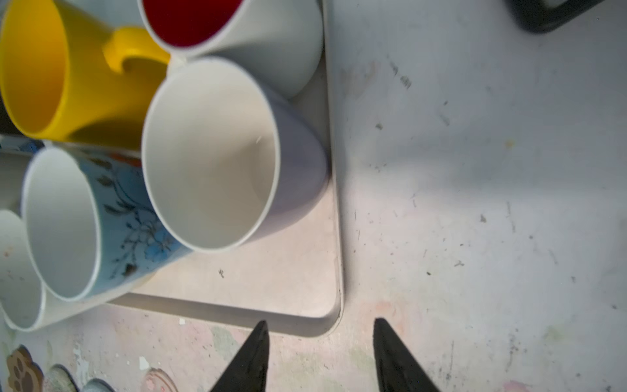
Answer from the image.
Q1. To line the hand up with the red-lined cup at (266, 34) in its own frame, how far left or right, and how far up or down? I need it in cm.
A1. Shift 2.5 centimetres left and 11.0 centimetres up.

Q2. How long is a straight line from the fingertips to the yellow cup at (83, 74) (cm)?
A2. The yellow cup at (83, 74) is 18.2 centimetres away.

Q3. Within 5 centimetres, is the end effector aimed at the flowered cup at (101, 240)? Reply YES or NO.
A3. NO

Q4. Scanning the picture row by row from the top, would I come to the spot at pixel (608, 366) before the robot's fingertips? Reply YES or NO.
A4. NO.

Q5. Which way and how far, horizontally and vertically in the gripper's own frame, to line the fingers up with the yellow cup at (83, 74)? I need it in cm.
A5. Move 13.2 centimetres left and 9.3 centimetres up.

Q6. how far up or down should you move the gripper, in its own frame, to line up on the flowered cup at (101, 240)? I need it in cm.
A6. Go 2.1 centimetres up.

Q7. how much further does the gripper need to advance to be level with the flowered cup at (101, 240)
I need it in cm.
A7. Still 3.4 centimetres.

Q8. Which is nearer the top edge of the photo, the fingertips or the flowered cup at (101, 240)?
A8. The flowered cup at (101, 240) is nearer the top of the photo than the fingertips.

